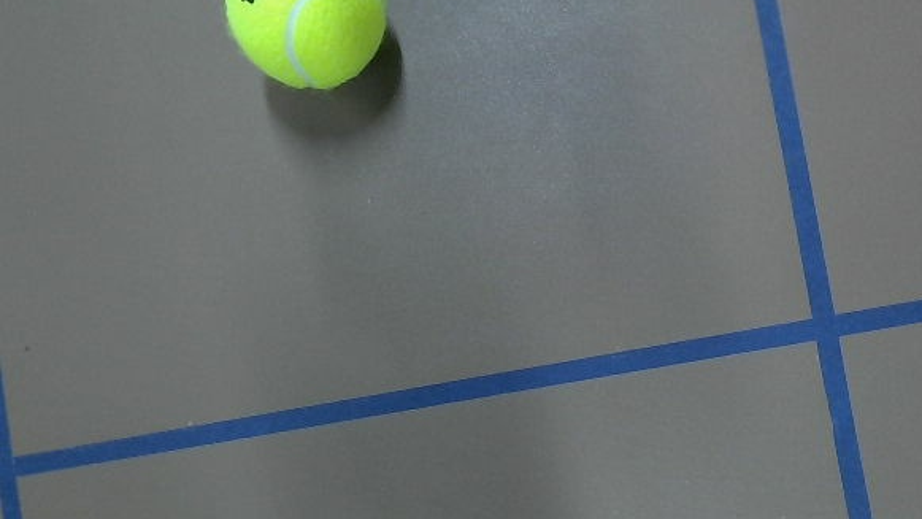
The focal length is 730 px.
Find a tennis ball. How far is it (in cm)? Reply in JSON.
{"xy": [308, 29], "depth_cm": 30.0}
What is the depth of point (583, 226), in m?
0.344
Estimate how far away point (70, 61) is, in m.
0.369
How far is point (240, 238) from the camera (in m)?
0.359
